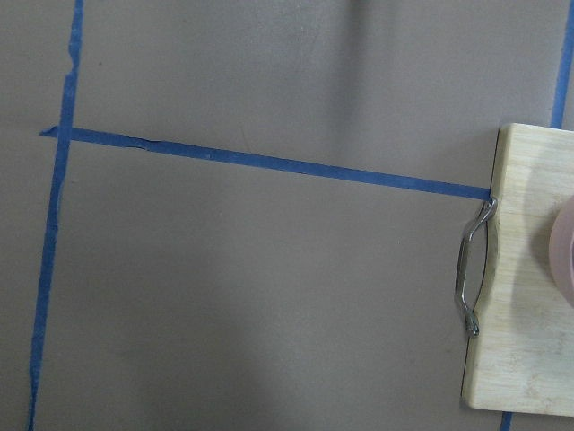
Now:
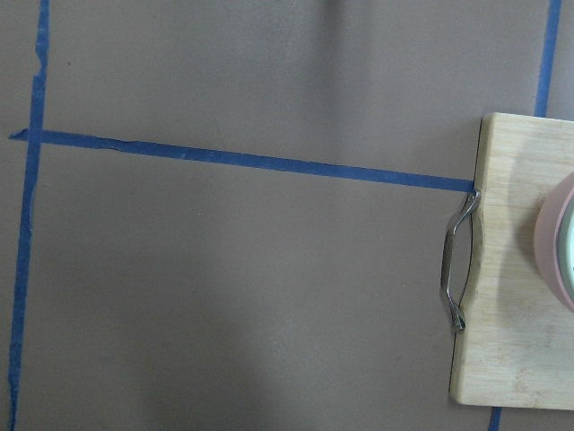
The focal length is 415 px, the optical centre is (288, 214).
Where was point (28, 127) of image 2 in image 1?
[58, 124]
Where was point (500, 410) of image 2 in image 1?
[510, 415]
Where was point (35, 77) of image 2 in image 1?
[67, 76]
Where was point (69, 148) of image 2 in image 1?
[97, 146]
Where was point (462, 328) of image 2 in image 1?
[476, 333]
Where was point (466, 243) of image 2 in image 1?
[481, 250]
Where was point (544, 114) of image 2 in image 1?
[560, 126]
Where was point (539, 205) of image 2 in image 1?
[554, 214]
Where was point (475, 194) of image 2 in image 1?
[492, 202]
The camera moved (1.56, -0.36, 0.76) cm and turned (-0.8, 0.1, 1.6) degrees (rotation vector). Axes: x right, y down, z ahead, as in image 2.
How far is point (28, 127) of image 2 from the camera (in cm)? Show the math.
Match in image 1: (58, 124)
Lens distortion: small
Without the rotation = (58, 124) rotated by (0.8, -0.1, -1.6) degrees = (54, 124)
Parallax in x = 54 − 28 = 26 px
Pixels from centre = 54 − 288 = -234 px
Depth = (focal length × move right − pixels from centre × move ahead) ÷ parallax = (415 × 1.56 − (-234) × 0.76) ÷ 26 = (647.4 − (-177.84)) ÷ 26 = 825.24 ÷ 26 = 31.7 cm
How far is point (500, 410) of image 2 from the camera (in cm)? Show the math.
Match in image 1: (510, 415)
Lens distortion: small
Without the rotation = (510, 415) rotated by (0.8, -0.1, -1.6) degrees = (513, 402)
Parallax in x = 513 − 500 = 13 px
Pixels from centre = 513 − 288 = 225 px
Depth = (focal length × move right − pixels from centre × move ahead) ÷ parallax = (415 × 1.56 − 225 × 0.76) ÷ 13 = (647.4 − 171) ÷ 13 = 476.4 ÷ 13 = 36.6 cm
